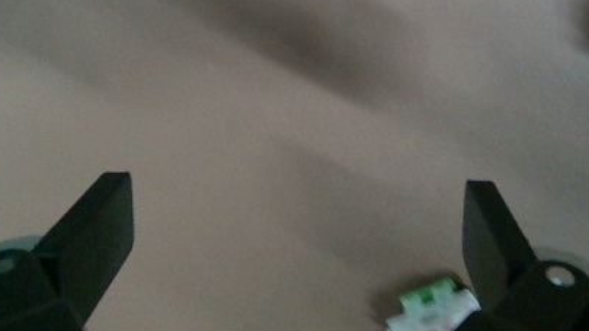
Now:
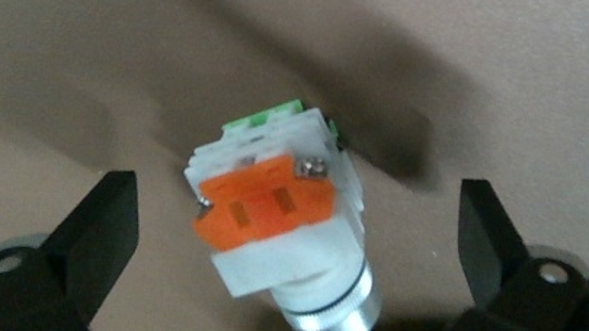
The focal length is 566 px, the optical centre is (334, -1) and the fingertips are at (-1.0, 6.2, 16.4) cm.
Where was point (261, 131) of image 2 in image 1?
[434, 308]
